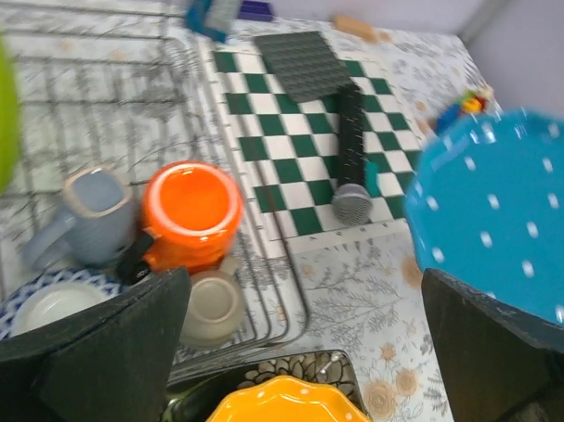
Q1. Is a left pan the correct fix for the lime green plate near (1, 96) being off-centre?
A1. yes

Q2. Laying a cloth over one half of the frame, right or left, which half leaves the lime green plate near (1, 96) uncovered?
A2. right

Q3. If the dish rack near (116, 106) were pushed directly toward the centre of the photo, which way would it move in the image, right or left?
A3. right

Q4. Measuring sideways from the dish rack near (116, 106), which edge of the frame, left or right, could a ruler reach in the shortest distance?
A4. left

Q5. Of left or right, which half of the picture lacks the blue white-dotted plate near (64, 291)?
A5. right

